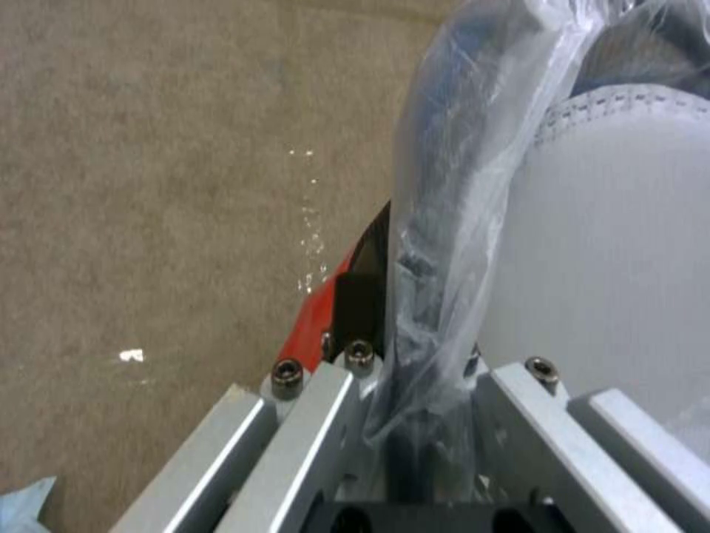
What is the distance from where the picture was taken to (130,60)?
61.7cm

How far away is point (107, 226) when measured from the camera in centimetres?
48.4

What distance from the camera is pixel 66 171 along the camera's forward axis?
1.659 feet

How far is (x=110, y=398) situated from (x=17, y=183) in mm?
278

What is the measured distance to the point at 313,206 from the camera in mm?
566

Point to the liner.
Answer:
(444, 223)

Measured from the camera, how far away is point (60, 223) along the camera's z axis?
47.3cm

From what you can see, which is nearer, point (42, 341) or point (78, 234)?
point (42, 341)

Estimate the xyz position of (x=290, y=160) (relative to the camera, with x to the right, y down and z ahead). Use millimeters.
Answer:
(-108, -131, 595)

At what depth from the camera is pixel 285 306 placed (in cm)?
48.8

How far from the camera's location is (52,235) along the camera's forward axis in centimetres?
46.4

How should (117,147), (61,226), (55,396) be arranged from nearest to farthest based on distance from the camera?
(55,396) < (61,226) < (117,147)

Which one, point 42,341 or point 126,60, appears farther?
point 126,60

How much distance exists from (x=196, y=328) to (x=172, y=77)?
36.6cm

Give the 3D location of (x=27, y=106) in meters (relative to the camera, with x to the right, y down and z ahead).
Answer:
(-0.491, -0.179, 0.537)

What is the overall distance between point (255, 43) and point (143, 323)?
46.1 centimetres

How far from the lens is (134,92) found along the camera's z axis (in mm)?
590

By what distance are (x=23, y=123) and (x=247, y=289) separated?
386mm
